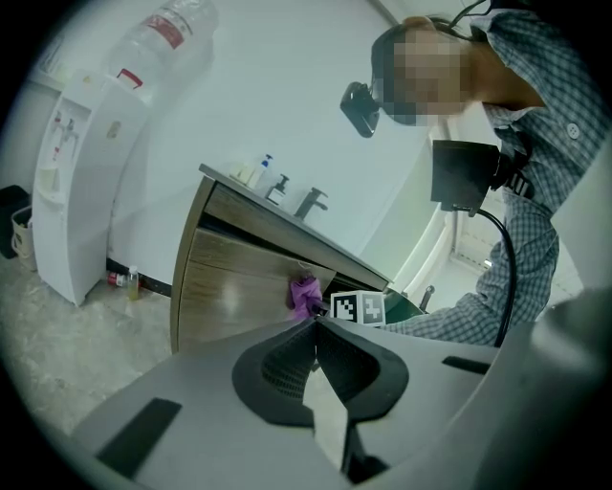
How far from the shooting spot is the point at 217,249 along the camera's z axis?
0.233 metres

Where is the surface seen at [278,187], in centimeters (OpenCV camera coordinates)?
(-15.8, -28.4, 68.0)

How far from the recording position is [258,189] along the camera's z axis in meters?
0.661

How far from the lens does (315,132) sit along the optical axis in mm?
657

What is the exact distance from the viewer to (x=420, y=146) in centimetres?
111.3

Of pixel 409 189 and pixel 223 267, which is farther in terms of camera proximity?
pixel 409 189

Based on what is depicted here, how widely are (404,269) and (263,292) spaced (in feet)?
8.910

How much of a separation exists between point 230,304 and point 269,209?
23.6 cm

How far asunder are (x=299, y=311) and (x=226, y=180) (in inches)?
14.26

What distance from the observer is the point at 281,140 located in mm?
609

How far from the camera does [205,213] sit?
0.204 metres

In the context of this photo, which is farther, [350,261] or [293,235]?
[350,261]

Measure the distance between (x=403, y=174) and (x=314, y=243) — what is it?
1.333 m

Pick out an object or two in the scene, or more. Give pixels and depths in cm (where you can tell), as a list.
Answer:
- white water dispenser (82, 183)
- cloth (304, 294): 37.7 cm

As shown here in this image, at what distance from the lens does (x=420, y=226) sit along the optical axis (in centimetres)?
191.8

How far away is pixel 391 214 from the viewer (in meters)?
1.346

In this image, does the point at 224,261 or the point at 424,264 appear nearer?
the point at 224,261

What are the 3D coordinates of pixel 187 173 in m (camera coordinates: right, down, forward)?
(-0.544, -0.313, 0.489)
